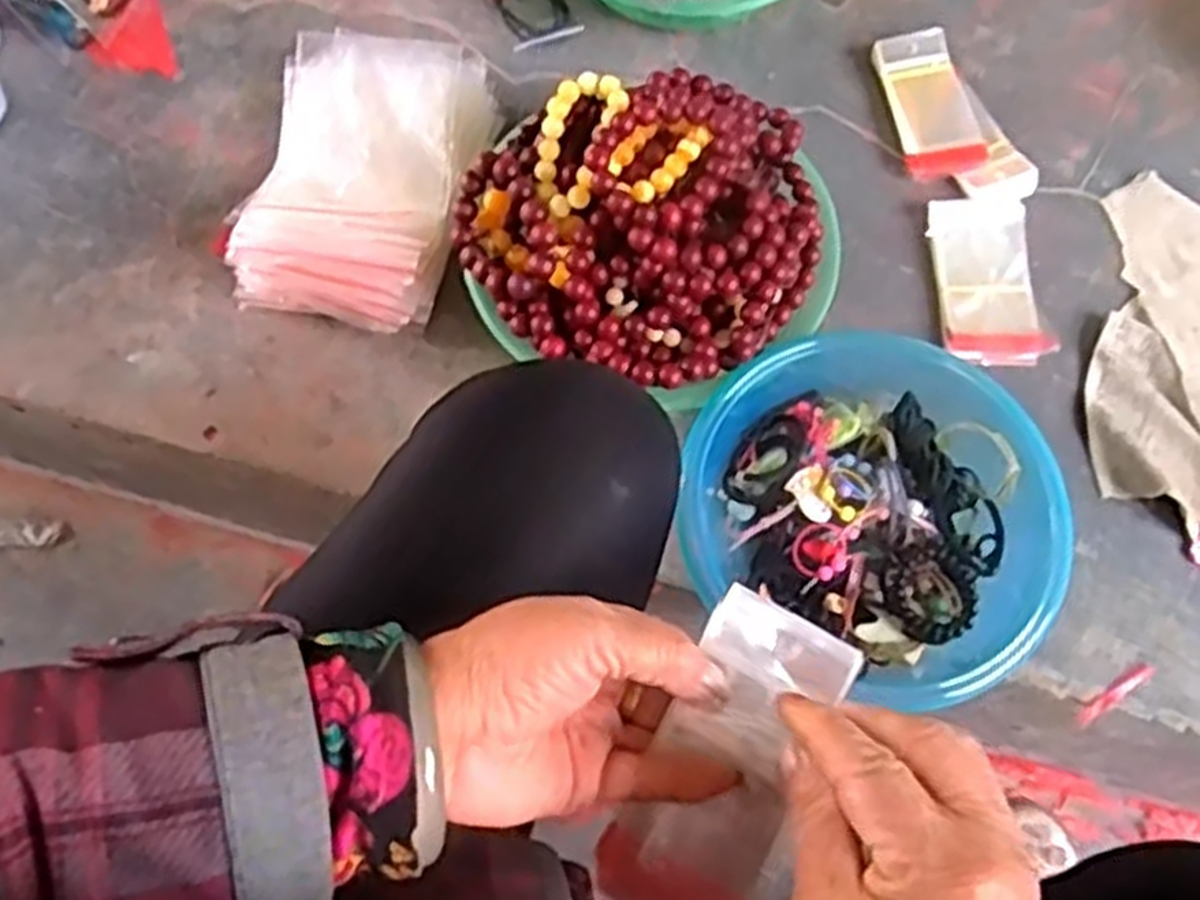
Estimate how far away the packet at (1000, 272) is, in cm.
74.3
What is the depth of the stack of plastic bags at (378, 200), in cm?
73.9
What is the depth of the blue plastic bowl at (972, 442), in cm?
64.4
